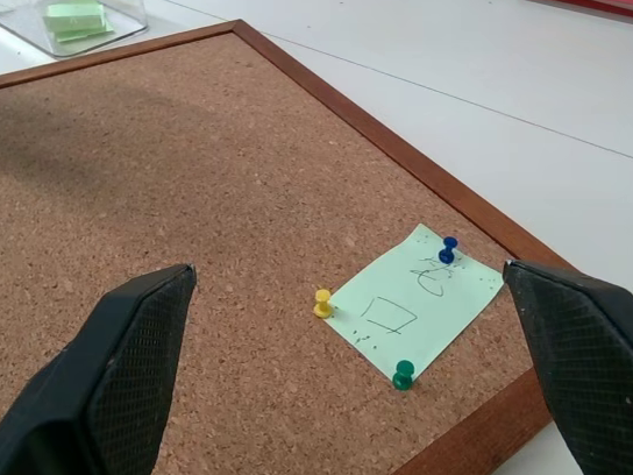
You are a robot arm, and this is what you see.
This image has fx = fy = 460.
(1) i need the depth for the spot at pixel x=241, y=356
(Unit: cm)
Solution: 18.5 cm
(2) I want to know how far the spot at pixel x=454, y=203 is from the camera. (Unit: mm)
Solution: 253 mm
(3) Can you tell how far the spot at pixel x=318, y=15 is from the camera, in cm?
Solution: 45.0 cm
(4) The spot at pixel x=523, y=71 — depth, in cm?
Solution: 38.0 cm
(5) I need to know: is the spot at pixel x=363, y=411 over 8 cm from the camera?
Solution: yes
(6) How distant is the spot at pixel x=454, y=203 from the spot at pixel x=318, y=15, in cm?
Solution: 29.2 cm
